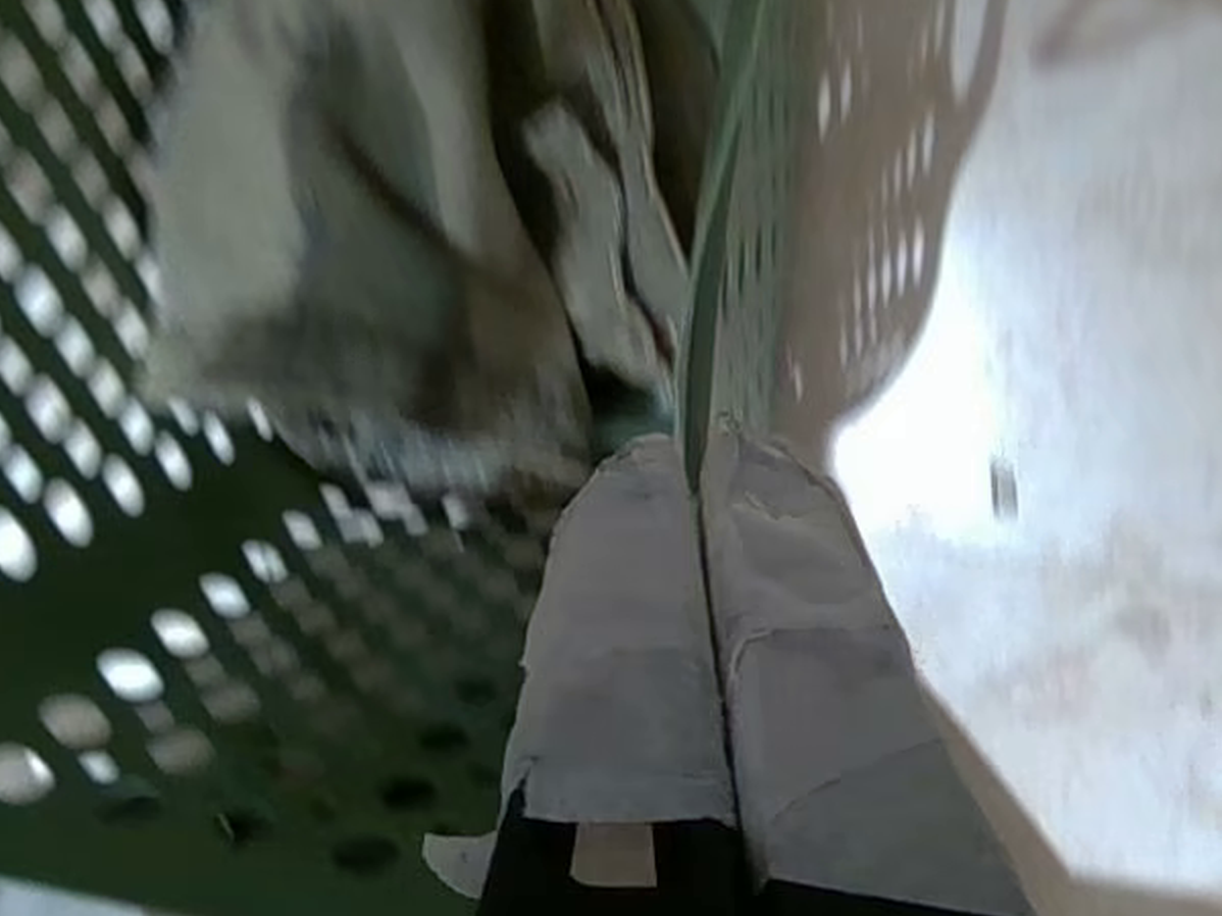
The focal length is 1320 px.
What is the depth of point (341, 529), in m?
0.55
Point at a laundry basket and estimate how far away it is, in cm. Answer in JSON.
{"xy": [131, 655], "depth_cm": 45.9}
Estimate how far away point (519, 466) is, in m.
0.49
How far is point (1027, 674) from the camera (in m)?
0.59
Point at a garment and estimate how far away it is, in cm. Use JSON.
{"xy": [421, 251], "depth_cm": 47.0}
